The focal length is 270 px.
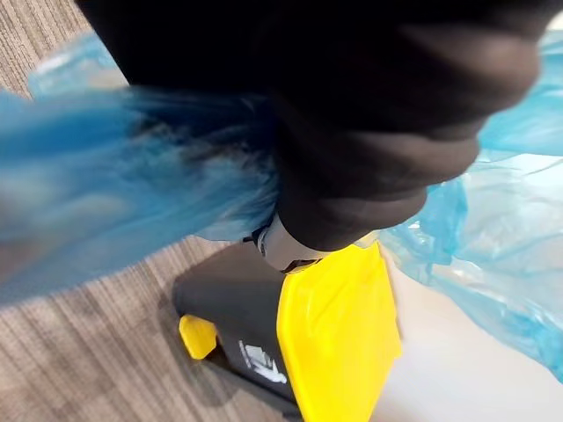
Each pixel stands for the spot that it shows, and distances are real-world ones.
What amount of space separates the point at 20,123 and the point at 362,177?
113 millimetres

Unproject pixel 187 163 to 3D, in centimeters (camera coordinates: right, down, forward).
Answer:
(-3.9, -2.2, 10.4)

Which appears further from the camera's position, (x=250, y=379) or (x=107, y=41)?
(x=250, y=379)

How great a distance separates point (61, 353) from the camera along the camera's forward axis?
0.466 metres

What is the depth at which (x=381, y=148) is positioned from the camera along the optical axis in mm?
67

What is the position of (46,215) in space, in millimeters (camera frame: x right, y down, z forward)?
(-90, -1, 100)

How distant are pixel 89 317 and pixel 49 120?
1.789 ft

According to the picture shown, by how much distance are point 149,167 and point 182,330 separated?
583 millimetres

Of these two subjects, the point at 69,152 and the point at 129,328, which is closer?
the point at 69,152

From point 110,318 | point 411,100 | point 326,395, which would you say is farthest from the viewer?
point 110,318

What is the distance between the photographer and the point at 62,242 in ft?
0.336

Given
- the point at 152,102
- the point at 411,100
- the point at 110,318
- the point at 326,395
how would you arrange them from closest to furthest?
the point at 411,100 < the point at 152,102 < the point at 326,395 < the point at 110,318

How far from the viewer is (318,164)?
0.260 ft

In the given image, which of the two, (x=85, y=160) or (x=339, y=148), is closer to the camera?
(x=339, y=148)

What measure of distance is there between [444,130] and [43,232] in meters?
0.136

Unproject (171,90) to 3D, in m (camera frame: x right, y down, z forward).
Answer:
(-0.036, -0.039, 0.081)

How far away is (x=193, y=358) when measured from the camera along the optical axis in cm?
60.6

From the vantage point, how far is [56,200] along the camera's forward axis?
99mm

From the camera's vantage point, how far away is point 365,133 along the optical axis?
2.55 inches

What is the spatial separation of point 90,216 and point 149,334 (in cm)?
56.8

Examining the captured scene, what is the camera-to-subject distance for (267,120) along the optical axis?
0.300 ft

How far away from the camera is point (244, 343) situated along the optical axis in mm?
471

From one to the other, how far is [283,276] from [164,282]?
0.338 m
